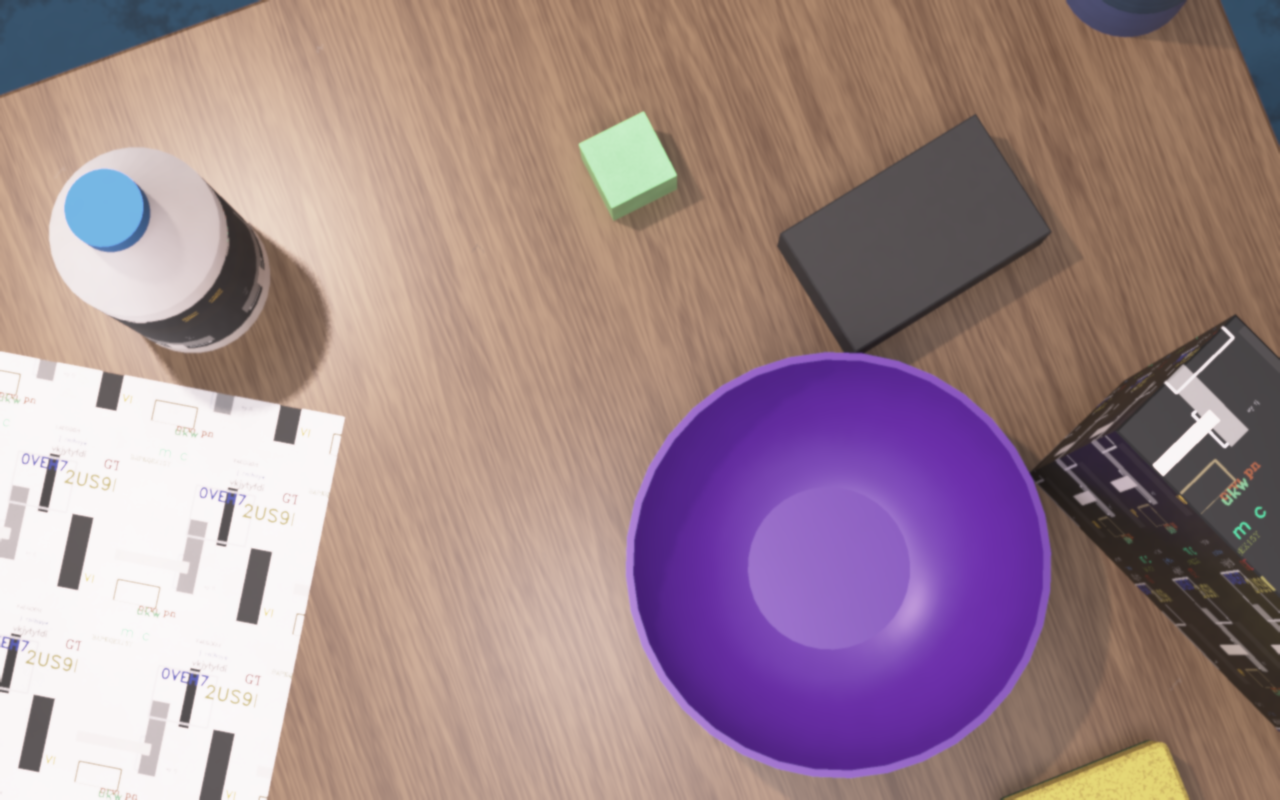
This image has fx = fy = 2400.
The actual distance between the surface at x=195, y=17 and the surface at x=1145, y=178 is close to nine hundred eighty millimetres.
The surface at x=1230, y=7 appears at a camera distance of one thousand eight hundred thirty-eight millimetres.
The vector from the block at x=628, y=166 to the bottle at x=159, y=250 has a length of two hundred nineteen millimetres.
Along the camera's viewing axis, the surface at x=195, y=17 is one thousand eight hundred forty-nine millimetres out.
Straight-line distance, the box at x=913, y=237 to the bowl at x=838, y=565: one hundred forty-seven millimetres.
